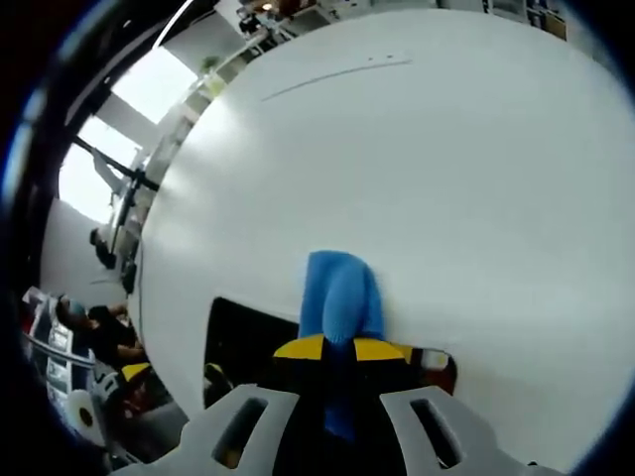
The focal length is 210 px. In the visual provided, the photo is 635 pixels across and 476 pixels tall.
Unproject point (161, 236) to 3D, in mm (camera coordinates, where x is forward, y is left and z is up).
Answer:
(354, 372, 13)

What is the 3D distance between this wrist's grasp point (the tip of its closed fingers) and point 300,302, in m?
0.05

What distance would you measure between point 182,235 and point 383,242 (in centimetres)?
32.5

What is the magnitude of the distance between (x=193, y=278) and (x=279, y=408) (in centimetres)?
25.1

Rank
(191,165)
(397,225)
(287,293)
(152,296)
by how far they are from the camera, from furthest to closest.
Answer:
1. (191,165)
2. (152,296)
3. (287,293)
4. (397,225)

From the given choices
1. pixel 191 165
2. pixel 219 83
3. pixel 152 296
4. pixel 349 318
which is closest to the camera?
pixel 349 318

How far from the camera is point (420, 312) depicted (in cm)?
12.1

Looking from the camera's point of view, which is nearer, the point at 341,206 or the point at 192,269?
the point at 341,206

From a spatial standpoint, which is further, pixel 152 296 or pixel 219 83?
pixel 219 83

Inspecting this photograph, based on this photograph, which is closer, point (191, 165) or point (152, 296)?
point (152, 296)

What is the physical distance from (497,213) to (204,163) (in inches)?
18.32

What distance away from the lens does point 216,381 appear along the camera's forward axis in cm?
16.6

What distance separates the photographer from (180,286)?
0.25 meters

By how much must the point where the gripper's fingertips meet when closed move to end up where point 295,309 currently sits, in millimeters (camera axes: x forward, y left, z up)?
(31, 38, 2)

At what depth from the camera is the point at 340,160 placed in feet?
0.62

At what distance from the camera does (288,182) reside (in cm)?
21.0

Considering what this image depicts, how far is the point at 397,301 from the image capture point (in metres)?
0.13

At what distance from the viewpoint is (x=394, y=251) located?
14.1 cm

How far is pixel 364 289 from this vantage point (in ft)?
0.40

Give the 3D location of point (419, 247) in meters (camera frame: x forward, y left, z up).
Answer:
(0.134, -0.062, -0.003)

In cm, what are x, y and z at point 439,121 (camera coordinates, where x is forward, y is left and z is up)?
(15.7, -10.6, 11.7)

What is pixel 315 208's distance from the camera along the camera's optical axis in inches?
7.21

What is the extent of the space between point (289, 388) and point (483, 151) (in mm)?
209

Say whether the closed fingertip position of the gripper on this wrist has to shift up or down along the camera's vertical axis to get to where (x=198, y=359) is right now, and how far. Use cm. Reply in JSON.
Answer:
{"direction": "down", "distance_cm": 9.0}

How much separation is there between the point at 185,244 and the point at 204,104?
4869mm

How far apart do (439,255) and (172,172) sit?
71.1cm

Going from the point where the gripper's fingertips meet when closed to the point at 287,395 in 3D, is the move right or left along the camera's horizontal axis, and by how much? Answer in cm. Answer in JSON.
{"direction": "left", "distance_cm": 2.6}
